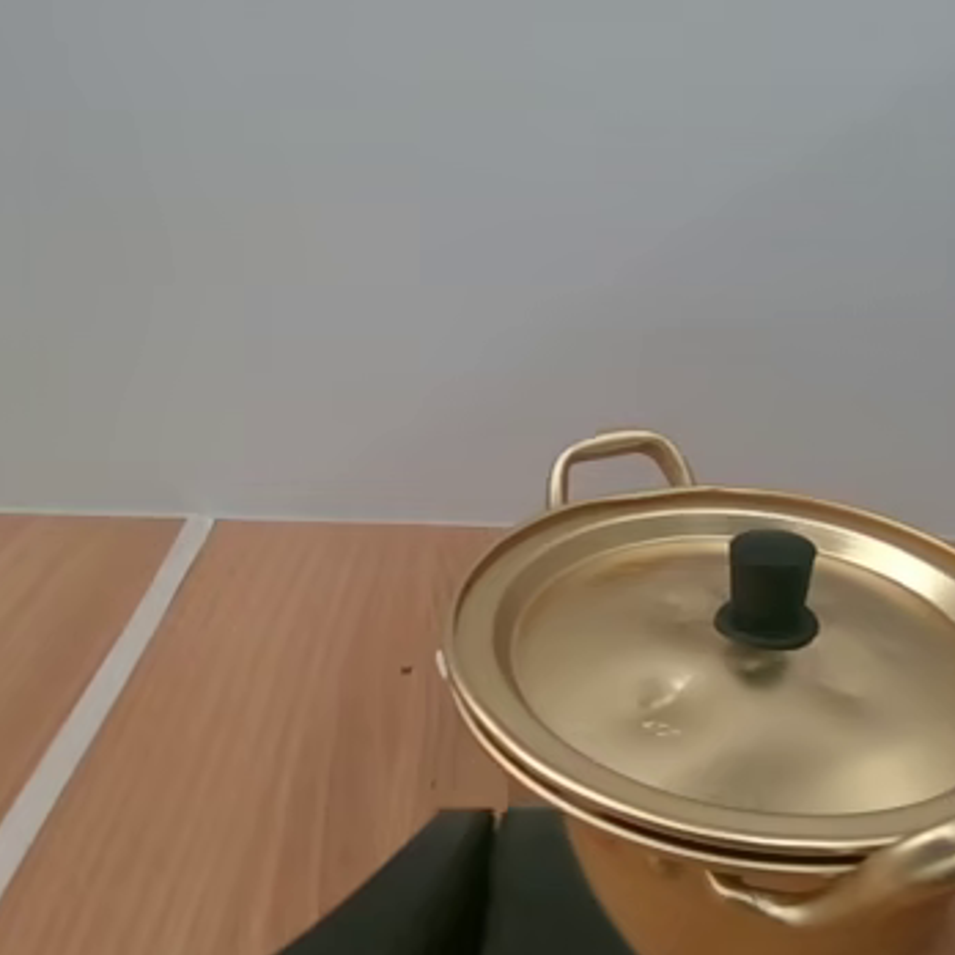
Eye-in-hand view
Looking at this picture, how long is the small black knob?
(A) 3 cm (B) 2 cm
(A)
What's the small black knob's width? Roughly is fine.
2 cm
distance from camera to the round golden metal pot?
(A) 25 cm (B) 85 cm (C) 37 cm (D) 56 cm
(A)
